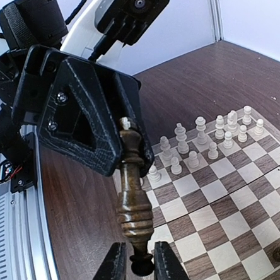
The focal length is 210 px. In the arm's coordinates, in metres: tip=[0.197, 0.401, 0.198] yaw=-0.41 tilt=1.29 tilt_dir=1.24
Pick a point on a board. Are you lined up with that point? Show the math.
Board: at (212, 205)
Where the gripper would land if lowered vertically: (140, 251)
Error right in the image ≈ 0.055 m
Error up in the image ≈ 0.105 m
Image right, in the arm's axes = (cos(yaw), sin(yaw)) = (cos(-0.41), sin(-0.41)) = (0.917, -0.399)
Image up, in the arm's axes = (-sin(yaw), cos(yaw)) = (0.399, 0.917)
Move = error right * image right + error up * image up = 0.055 * (0.917, -0.399) + 0.105 * (0.399, 0.917) = (0.092, 0.074) m
Target = tip + move = (0.197, 0.401) + (0.092, 0.074) = (0.289, 0.475) m
Length of the move = sqrt(0.092^2 + 0.074^2) = 0.118 m
Lined up (within 0.02 m)? 0.118 >= 0.02, so no
